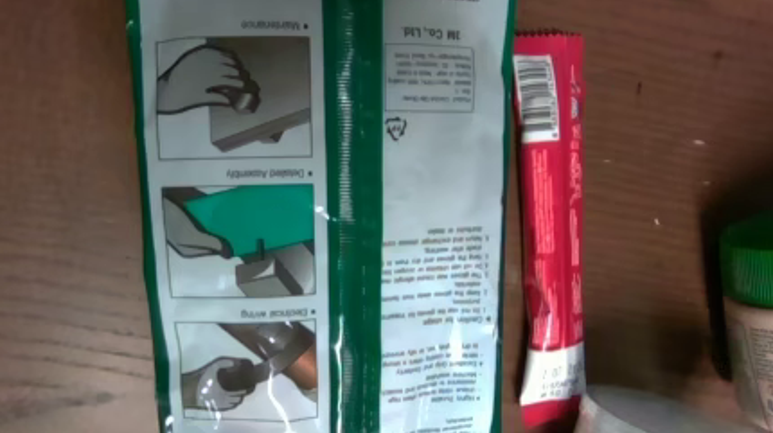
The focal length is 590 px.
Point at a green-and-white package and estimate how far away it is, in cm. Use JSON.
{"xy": [324, 85], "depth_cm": 19.4}
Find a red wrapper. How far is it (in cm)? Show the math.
Pixel: (549, 53)
Endpoints: (549, 35), (549, 421)
Apparent size = 421 - 35 = 386 px
Actual size ≈ 15.5 cm
Depth = focal length × actual size / apparent size = 590 × 15.5 / 386 = 23.7 cm
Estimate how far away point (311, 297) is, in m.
0.208
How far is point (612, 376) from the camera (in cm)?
26.2
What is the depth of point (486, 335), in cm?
23.1
